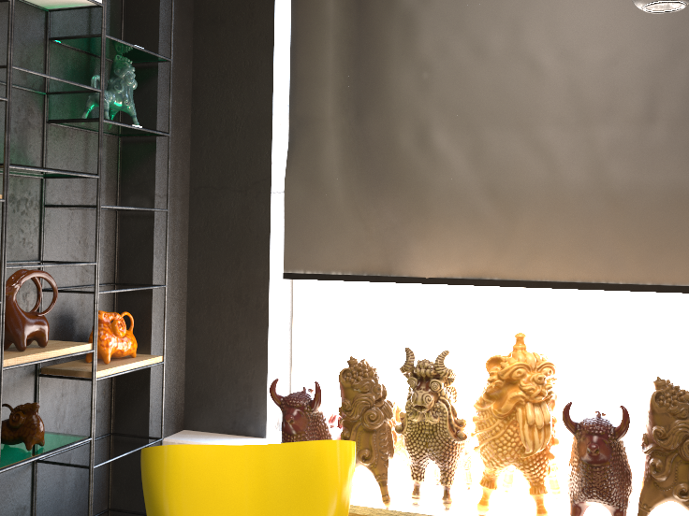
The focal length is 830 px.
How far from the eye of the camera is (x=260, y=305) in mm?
3898

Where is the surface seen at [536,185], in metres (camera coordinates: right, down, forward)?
(0.81, -0.30, 3.44)

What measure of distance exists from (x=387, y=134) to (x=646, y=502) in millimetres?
1805

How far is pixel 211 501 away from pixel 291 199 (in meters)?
1.69

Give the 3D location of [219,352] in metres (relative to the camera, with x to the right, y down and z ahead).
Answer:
(-0.59, 0.45, 3.98)

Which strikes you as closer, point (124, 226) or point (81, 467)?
point (81, 467)

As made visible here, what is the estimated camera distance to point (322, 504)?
8.15 feet

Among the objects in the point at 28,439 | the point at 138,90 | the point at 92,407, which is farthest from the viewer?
the point at 138,90

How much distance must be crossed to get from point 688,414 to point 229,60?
2532mm

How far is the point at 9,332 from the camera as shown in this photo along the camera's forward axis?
295 centimetres

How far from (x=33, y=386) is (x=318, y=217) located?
139 cm

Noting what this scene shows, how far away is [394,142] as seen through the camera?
11.9 ft

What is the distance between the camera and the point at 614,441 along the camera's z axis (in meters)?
2.74

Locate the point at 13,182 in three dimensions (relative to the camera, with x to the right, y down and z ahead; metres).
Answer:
(-1.26, -0.29, 3.16)

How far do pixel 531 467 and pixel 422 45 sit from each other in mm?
1827

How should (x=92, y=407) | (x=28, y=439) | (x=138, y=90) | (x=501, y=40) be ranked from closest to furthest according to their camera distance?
1. (x=28, y=439)
2. (x=92, y=407)
3. (x=501, y=40)
4. (x=138, y=90)

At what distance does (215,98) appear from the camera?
3.96m

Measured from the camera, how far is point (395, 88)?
3.62 metres

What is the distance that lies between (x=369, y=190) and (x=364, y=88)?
0.46 m

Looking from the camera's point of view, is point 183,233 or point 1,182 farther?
point 183,233

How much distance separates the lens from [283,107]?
13.0 feet

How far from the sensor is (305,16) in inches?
149

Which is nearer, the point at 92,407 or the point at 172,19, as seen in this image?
the point at 92,407
